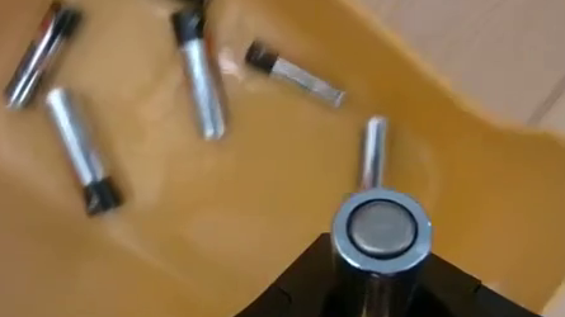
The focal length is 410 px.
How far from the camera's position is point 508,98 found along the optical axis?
0.608 feet

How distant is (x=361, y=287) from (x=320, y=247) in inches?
1.13

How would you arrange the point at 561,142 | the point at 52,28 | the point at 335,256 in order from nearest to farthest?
the point at 335,256 < the point at 561,142 < the point at 52,28

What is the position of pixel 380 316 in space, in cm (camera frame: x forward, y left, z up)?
(7.0, -1.7, -2.8)

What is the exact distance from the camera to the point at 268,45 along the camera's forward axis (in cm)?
17.5

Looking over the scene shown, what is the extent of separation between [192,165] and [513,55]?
0.153 metres

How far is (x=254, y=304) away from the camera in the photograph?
0.219 feet

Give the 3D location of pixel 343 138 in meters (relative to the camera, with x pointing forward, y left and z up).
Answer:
(0.181, -0.027, 0.009)

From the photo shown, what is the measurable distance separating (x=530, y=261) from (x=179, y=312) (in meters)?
0.139

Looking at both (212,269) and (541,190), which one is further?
(212,269)

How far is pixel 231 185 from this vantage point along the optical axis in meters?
0.180

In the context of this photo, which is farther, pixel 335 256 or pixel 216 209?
pixel 216 209

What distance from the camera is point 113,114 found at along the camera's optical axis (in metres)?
0.174

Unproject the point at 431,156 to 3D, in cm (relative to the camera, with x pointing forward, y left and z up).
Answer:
(18.2, -6.8, 0.1)

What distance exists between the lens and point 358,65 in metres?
0.172

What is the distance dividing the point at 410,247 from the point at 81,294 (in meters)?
0.153

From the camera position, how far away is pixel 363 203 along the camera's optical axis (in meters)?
0.068

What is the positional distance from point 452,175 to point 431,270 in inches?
4.31

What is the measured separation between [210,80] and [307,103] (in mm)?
41

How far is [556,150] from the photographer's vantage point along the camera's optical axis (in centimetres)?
11.7

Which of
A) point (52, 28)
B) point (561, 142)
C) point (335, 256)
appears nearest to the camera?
point (335, 256)

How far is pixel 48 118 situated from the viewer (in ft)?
0.563

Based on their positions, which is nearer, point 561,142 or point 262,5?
point 561,142
